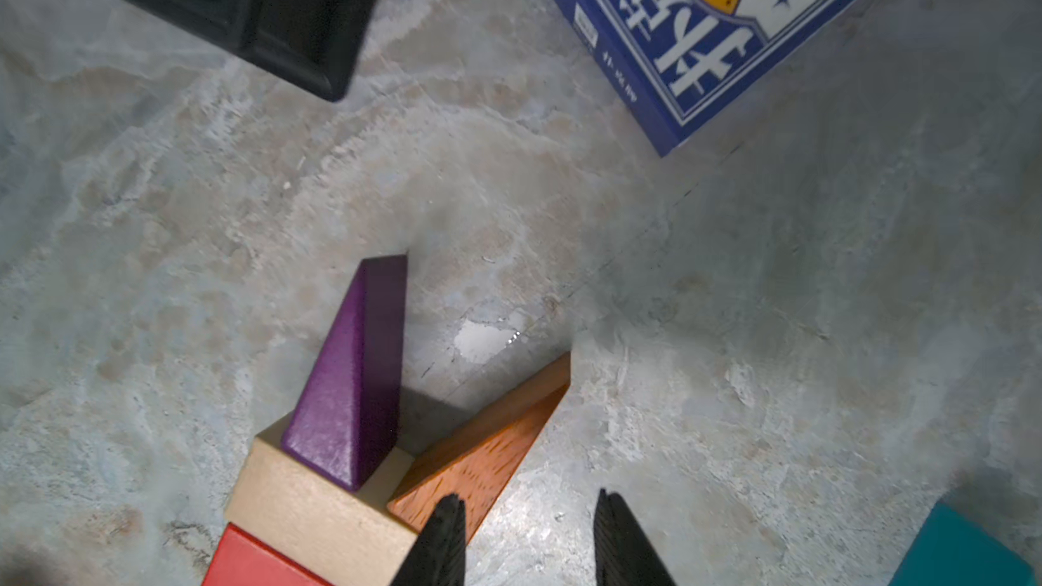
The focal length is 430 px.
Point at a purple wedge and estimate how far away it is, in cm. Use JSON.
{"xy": [352, 384], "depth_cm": 12.3}
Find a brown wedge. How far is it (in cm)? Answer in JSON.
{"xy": [483, 444], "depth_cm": 12.2}
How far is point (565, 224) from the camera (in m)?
0.14
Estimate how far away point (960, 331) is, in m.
0.13
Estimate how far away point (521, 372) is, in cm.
14.3
